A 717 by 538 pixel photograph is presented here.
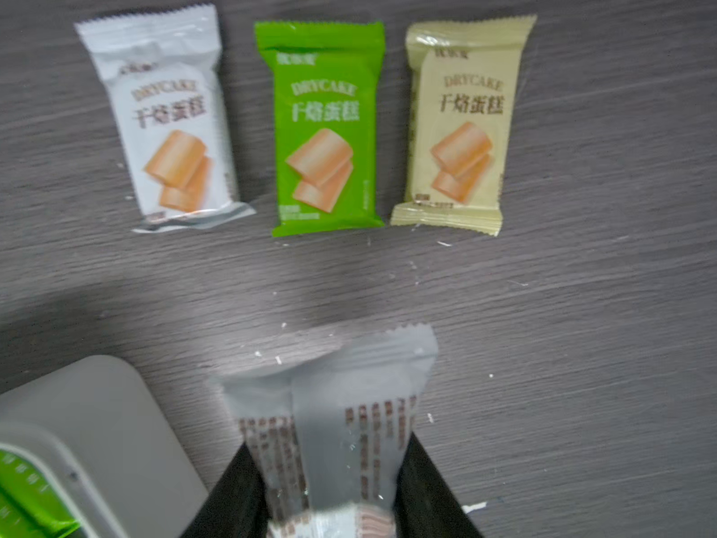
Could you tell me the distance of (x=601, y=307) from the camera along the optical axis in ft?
0.589

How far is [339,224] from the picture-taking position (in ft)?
0.473

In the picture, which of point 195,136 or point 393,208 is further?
point 393,208

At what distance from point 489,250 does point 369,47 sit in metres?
0.109

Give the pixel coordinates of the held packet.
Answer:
(330, 400)

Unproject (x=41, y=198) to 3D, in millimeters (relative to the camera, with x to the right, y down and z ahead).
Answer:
(-155, -32, 138)

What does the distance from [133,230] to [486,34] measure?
7.22 inches

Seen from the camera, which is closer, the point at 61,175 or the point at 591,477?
the point at 61,175

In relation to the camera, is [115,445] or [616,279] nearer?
[115,445]

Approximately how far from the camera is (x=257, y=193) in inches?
5.84

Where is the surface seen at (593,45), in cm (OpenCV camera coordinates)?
(11.1, -9.9, 15.0)

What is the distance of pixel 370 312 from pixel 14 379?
0.652ft

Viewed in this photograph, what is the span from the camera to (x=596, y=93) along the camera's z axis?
0.508 ft

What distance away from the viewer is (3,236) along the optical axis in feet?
0.457

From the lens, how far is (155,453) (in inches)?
5.94

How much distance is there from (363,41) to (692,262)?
0.687 feet

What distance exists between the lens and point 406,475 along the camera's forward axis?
7.1cm

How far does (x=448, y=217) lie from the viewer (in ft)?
0.492
